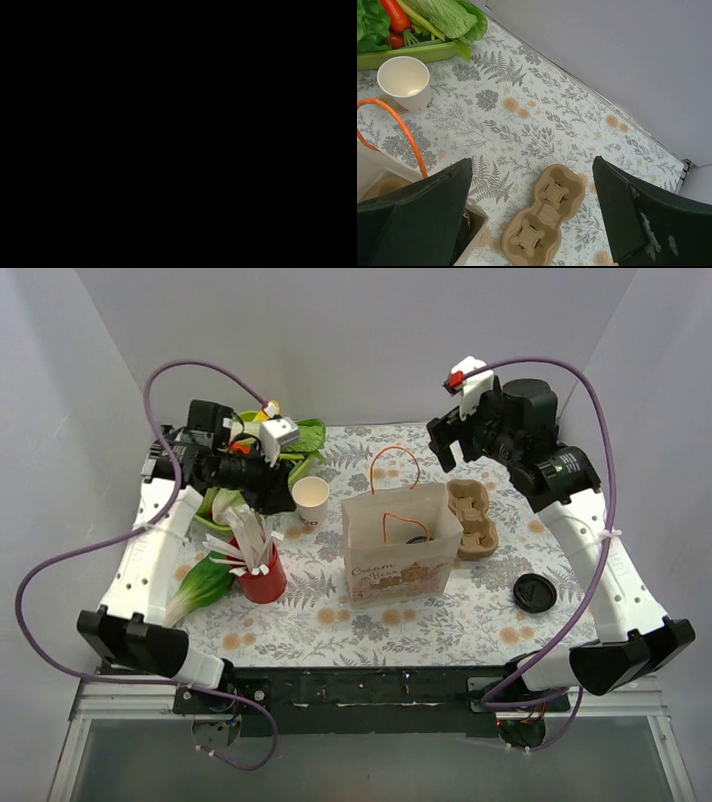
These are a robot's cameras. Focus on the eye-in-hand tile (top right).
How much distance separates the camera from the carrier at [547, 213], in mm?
~435 millimeters

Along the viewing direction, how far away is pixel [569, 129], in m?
~0.580 meters

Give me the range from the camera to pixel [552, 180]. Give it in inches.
~19.6 inches

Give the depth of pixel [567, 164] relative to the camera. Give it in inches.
~21.5 inches

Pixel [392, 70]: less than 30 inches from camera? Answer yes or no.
yes

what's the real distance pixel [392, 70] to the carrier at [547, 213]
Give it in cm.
~41.8 centimeters

